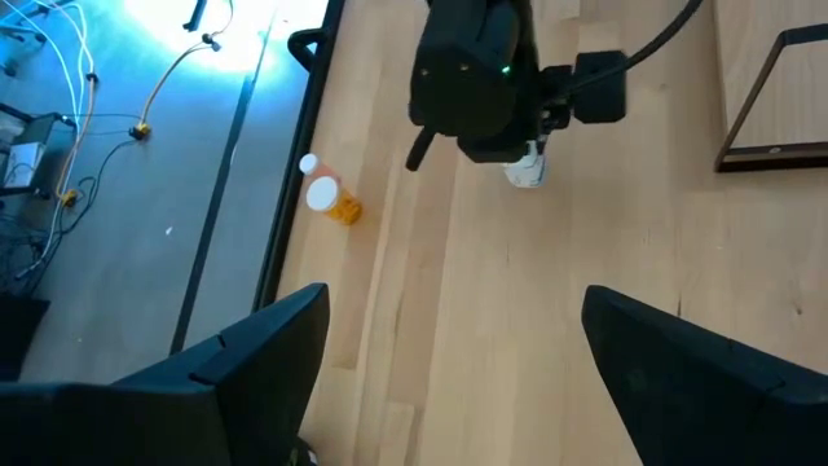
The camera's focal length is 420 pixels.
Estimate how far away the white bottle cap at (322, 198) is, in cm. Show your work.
Physical size ≈ 4.4 cm
Edge pixels: (322, 177), (322, 211)
Apparent size = 211 − 177 = 34 px
Distance from the camera = focal length × physical size / apparent size = 420 × 4.4 / 34 = 54.4 cm
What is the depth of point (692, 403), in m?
0.069
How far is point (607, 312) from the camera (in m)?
0.094
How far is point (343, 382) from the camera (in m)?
0.500
